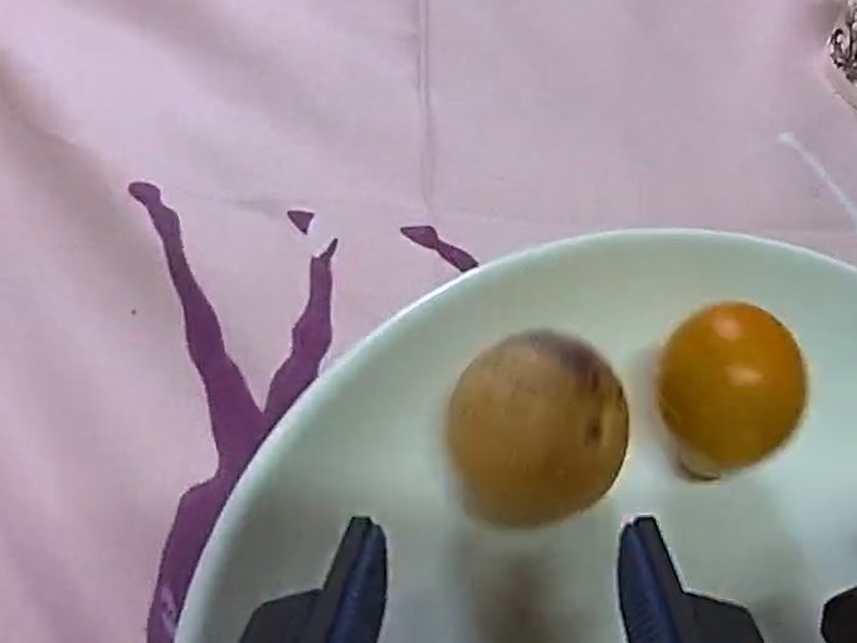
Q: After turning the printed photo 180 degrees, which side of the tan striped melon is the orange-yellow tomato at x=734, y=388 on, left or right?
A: left
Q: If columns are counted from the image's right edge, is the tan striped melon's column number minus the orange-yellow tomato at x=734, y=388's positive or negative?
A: positive
